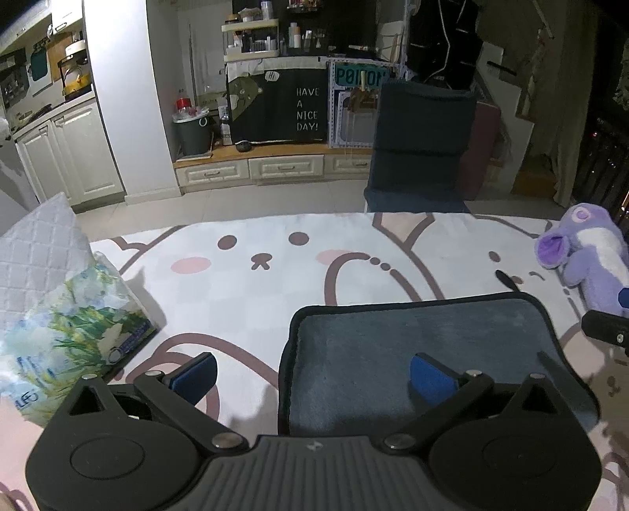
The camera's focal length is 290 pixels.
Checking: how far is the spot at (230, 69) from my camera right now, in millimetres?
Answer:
1323 millimetres
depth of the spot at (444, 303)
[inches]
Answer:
11.0 inches
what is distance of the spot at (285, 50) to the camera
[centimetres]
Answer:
130.1 centimetres
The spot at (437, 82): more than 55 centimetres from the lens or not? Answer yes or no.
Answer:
Yes
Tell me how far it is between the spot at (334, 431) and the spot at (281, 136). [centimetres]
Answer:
184.8 centimetres
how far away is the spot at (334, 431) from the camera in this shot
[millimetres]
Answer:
192 millimetres
